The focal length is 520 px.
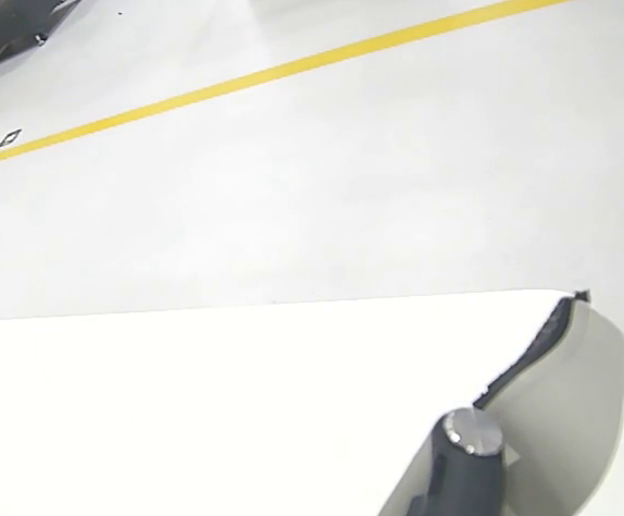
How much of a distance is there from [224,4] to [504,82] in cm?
115.6

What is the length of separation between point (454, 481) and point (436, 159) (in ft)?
3.288

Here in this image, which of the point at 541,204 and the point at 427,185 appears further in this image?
the point at 427,185

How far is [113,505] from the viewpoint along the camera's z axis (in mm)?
299

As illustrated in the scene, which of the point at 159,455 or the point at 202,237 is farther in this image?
the point at 202,237

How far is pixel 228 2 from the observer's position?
6.029ft

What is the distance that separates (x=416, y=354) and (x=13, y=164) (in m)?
1.785

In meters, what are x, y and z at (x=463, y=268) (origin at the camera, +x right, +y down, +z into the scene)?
(0.237, 0.016, 0.866)

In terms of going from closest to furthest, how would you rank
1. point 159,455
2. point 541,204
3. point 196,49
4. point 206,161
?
1. point 159,455
2. point 541,204
3. point 206,161
4. point 196,49

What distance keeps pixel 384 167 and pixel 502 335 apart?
0.804 m

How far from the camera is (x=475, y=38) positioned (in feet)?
4.015

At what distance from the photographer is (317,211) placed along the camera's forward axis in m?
1.047

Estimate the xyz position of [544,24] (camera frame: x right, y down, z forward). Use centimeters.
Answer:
(48.9, -49.4, 117.6)

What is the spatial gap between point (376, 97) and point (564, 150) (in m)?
0.428

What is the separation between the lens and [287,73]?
1411 mm

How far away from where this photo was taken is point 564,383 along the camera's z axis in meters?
0.088

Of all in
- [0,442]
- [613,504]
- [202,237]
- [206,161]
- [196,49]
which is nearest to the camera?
[613,504]

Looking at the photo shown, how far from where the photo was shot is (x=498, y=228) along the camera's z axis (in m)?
0.891

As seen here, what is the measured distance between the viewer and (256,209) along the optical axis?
1.111 m

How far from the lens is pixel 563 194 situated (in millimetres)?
895

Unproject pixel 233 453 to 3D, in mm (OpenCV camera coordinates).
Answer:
(-45, 115, 299)

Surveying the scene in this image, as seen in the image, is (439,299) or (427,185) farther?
(427,185)

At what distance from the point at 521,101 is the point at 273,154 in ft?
1.671
